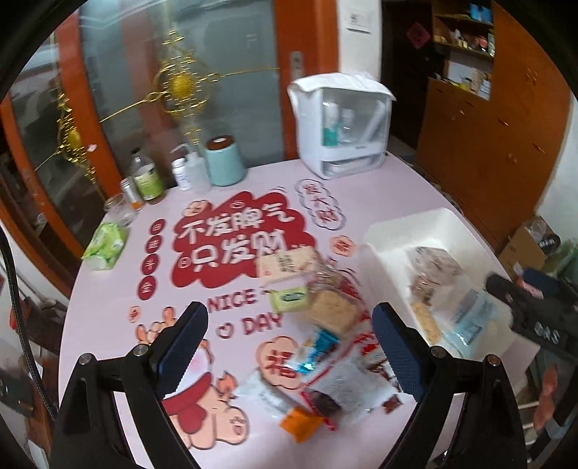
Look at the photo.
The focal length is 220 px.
<question>depth of point (x=395, y=358)
In m, please. No need to be exact. Answer in a sentence.</question>
<answer>That's 0.08 metres.</answer>
<question>depth of point (x=209, y=425)
In m, please. No need to be exact. Answer in a sentence.</question>
<answer>That's 0.24 metres.</answer>
<question>depth of point (x=449, y=143)
In m, please. No need to be exact. Answer in a sentence.</question>
<answer>That's 1.45 metres.</answer>
